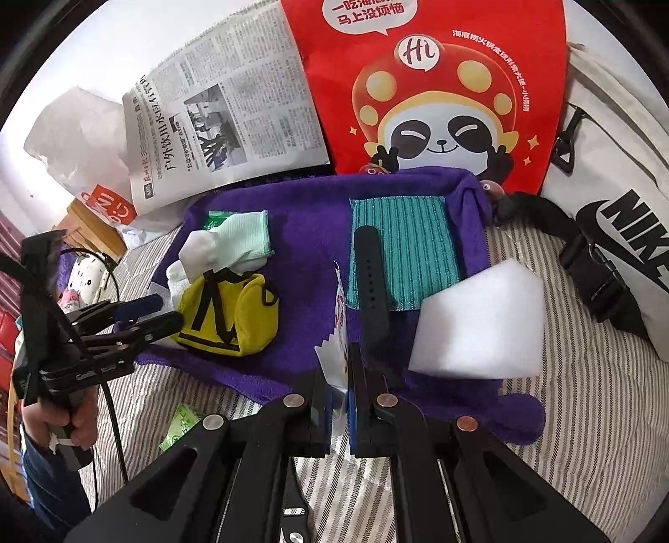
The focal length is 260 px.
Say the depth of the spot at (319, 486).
The picture puts the spot at (319, 486) at a depth of 138 millimeters.
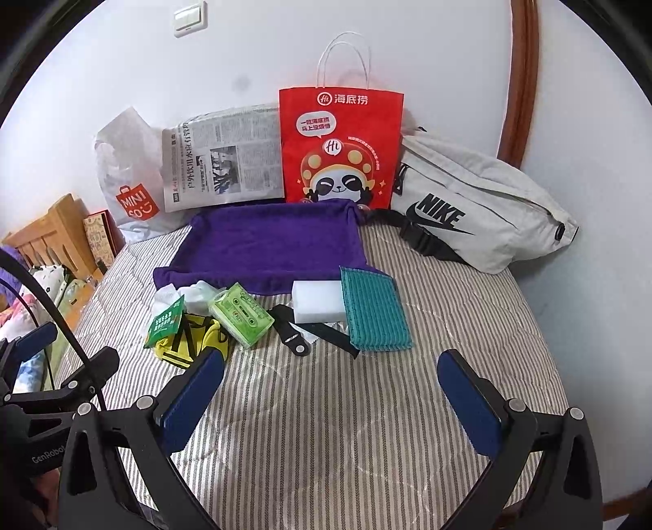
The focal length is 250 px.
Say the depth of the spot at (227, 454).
The picture puts the spot at (227, 454) at a depth of 211 millimeters.
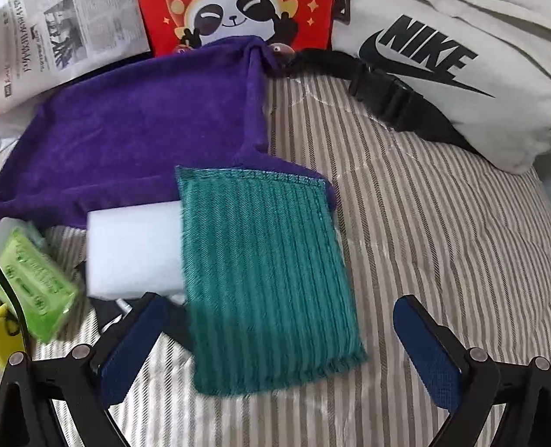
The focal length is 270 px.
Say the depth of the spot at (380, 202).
The picture puts the spot at (380, 202) at a depth of 187 millimeters.
